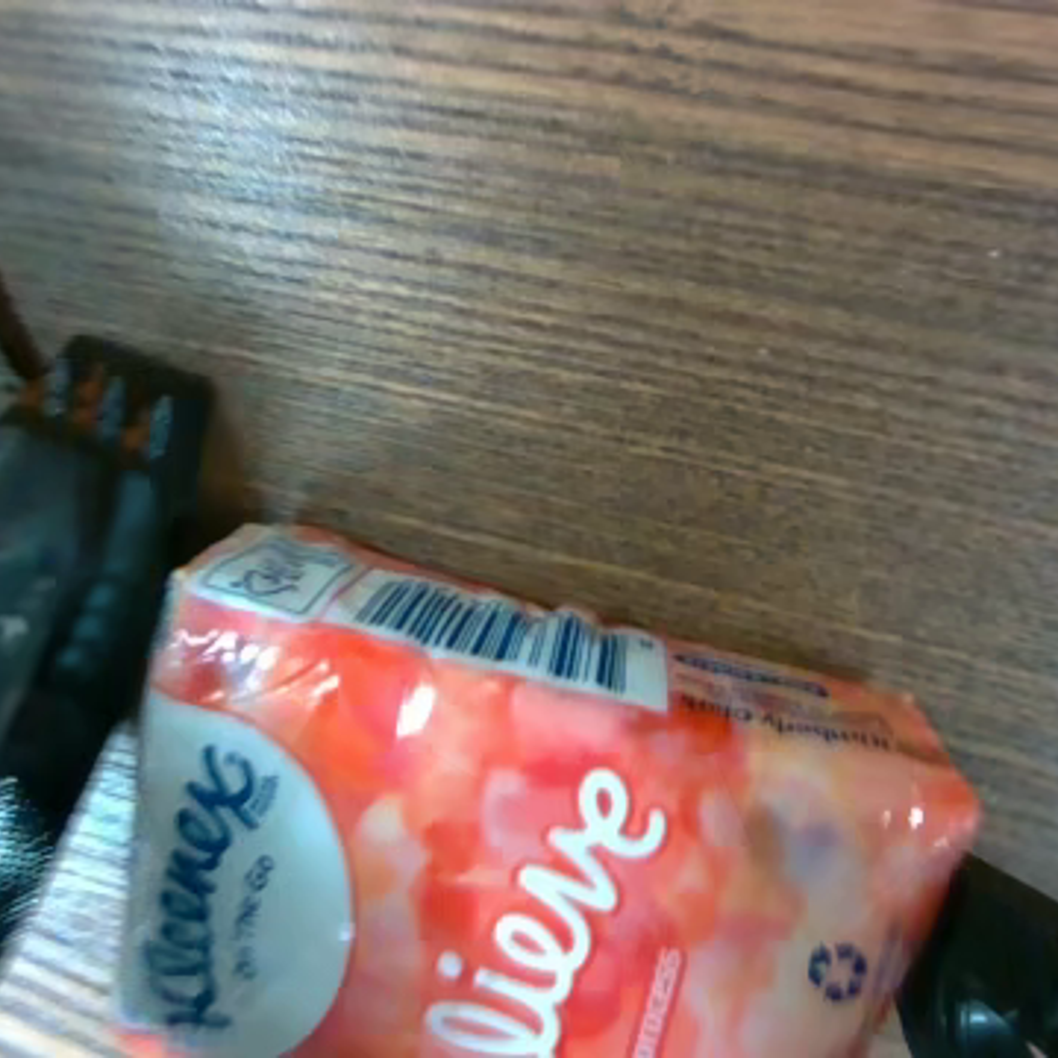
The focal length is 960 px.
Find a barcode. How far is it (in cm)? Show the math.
Pixel: (559, 648)
Endpoints: (353, 593), (660, 672)
Size in pixels = √((660 − 353)² + (672 − 593)²) = 317 px
Physical size ≈ 3.0 cm
Depth = focal length × physical size ÷ size in pixels = 960 × 3.0 ÷ 317 = 9.1 cm
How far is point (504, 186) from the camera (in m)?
0.103
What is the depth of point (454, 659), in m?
0.082
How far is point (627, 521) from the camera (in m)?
0.106
